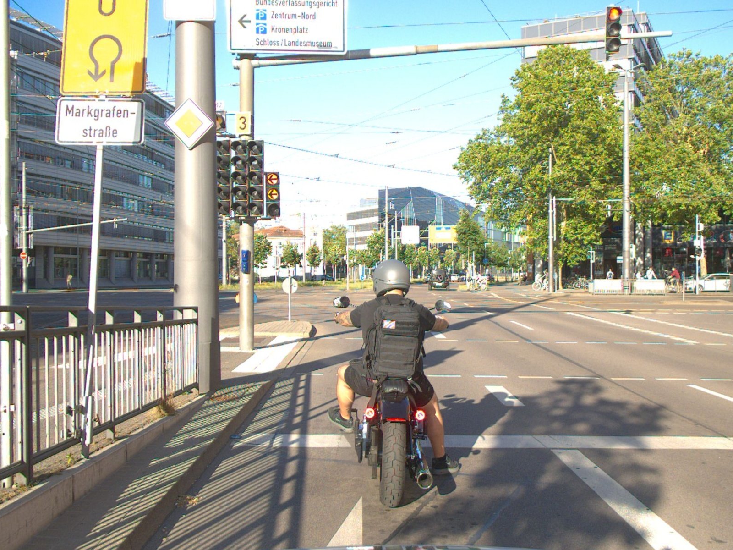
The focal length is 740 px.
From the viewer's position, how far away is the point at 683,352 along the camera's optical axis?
48.9 feet

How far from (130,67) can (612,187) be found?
68.0 metres

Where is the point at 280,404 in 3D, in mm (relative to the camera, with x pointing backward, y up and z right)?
(-8577, -1427, -998)

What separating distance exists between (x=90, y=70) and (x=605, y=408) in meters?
6.33

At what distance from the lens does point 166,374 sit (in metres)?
6.92

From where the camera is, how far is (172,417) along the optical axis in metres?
6.79

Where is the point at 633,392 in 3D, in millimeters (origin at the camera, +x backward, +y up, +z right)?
(-9668, -1469, 3516)

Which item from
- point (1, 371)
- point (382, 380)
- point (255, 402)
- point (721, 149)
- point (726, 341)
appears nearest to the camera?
point (1, 371)

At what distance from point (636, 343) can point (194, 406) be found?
1202cm

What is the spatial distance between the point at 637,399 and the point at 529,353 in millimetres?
5282

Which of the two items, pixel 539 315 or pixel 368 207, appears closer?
pixel 539 315

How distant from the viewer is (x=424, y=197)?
43332 millimetres

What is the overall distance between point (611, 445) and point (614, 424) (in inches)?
39.2

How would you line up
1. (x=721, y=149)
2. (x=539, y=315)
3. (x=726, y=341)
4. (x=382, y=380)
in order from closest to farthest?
(x=382, y=380) → (x=726, y=341) → (x=539, y=315) → (x=721, y=149)

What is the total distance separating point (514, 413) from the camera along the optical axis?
26.8 feet

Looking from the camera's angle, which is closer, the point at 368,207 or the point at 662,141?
the point at 368,207

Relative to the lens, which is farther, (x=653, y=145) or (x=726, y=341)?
(x=653, y=145)

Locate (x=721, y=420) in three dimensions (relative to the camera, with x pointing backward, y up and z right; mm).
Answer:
(-7865, -1481, 3813)

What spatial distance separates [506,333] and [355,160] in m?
15.2

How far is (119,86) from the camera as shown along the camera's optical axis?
5.26 m

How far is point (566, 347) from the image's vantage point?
1566cm

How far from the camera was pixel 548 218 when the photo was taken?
67517mm

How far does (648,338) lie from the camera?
17.9 metres
